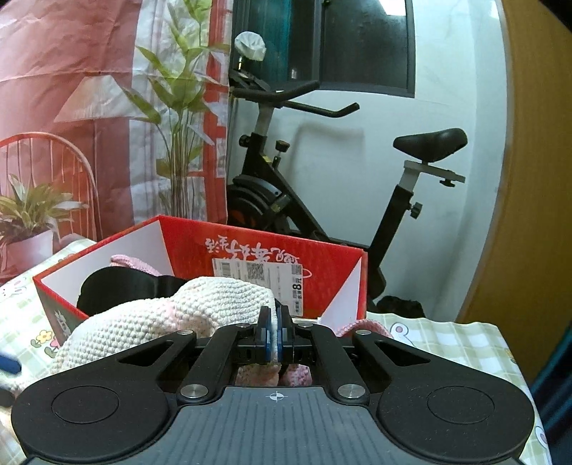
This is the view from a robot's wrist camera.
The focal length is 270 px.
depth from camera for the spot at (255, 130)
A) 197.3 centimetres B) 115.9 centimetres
B) 115.9 centimetres
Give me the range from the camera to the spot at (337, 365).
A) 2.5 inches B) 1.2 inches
A) 2.5 inches
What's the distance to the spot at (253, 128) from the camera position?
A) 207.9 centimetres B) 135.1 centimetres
B) 135.1 centimetres
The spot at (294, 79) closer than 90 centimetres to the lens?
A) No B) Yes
A) No
